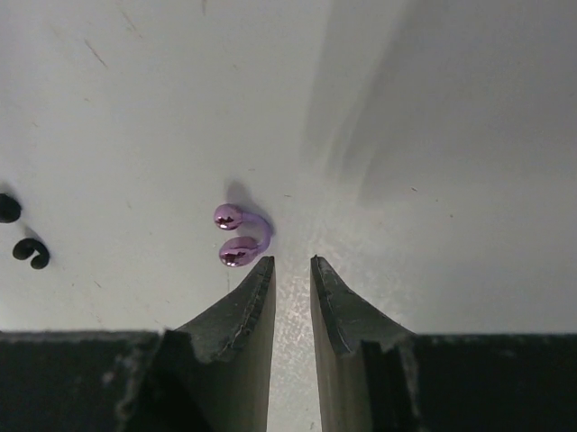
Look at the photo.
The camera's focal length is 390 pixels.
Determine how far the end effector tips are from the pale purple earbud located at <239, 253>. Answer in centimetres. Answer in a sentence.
The separation between the fingertips and the pale purple earbud located at <239, 253> measures 4.0cm.

